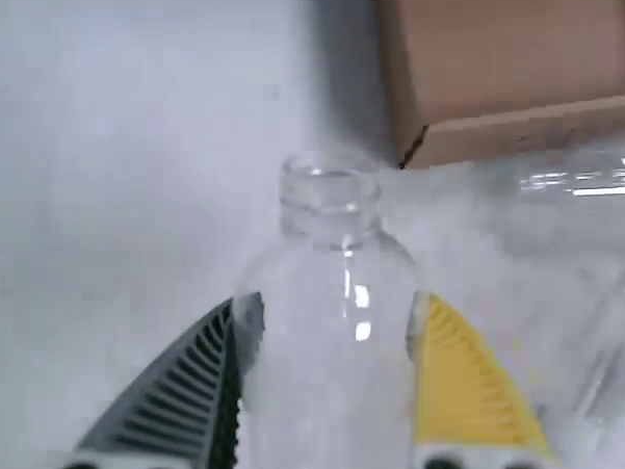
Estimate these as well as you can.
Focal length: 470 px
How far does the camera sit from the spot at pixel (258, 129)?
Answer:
232 millimetres
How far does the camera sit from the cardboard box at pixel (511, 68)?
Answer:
233 millimetres
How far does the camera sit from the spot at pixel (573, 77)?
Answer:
232 millimetres
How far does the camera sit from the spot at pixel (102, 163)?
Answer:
230 millimetres
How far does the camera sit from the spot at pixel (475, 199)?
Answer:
227 millimetres
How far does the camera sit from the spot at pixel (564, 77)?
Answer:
232 millimetres
